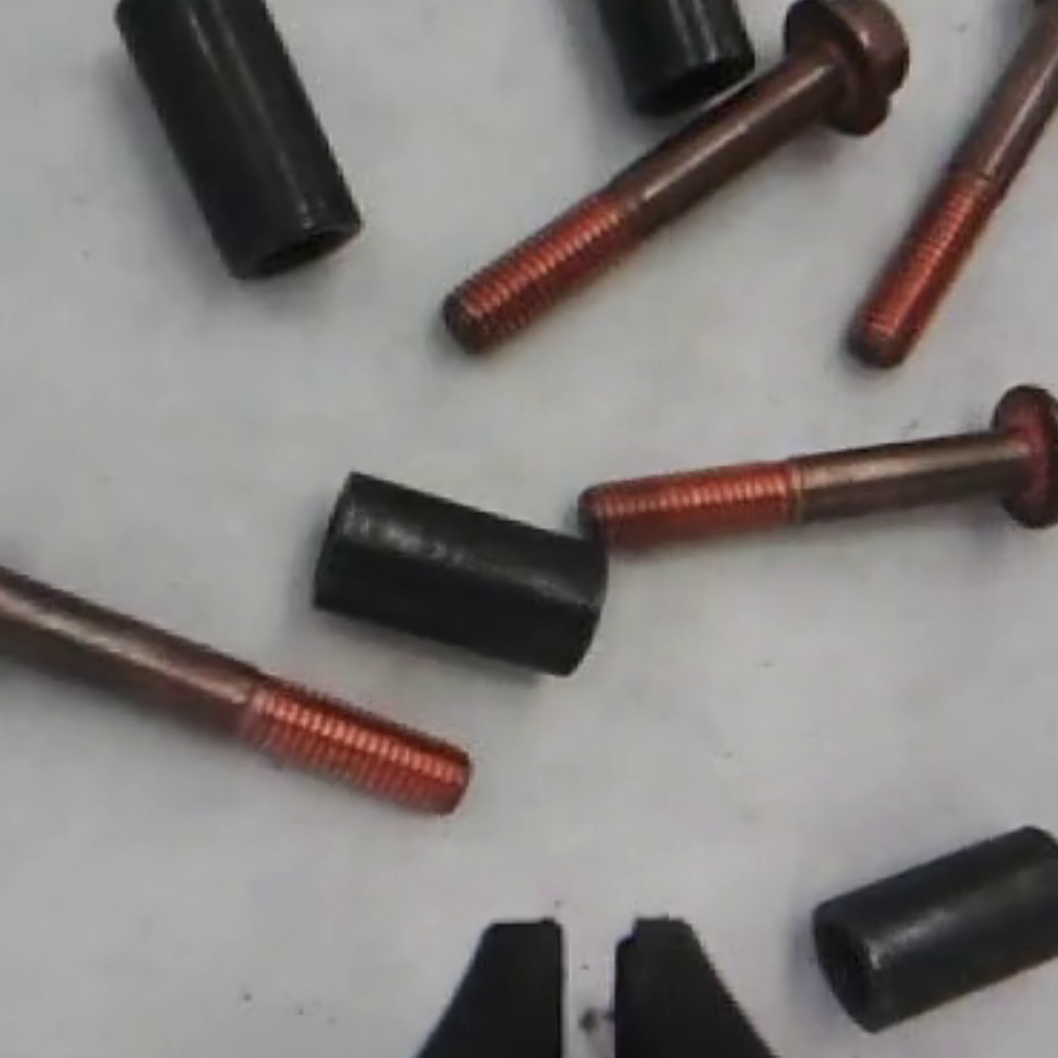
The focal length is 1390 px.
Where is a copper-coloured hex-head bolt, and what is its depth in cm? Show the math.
Location: (842, 70)
Edge pixels: (513, 337), (894, 17)
Apparent size = √((894 - 513)² + (337 - 17)²) = 498 px
Physical size ≈ 6.7 cm
Distance from the camera = focal length × physical size / apparent size = 1390 × 6.7 / 498 = 18.7 cm
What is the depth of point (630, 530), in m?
0.18
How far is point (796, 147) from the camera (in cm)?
19.9
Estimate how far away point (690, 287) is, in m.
0.19
